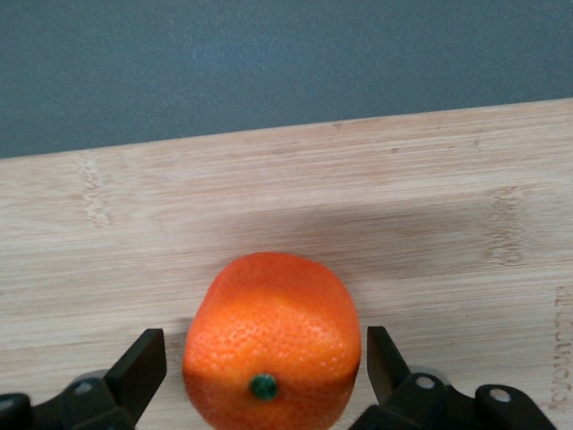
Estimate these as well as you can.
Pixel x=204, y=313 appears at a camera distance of 12.0 cm.
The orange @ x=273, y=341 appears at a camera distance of 10.8 cm.
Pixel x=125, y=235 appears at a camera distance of 15.7 cm.
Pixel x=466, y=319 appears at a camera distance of 16.5 cm.
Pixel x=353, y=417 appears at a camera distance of 17.7 cm.
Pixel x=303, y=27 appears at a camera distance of 15.2 cm.
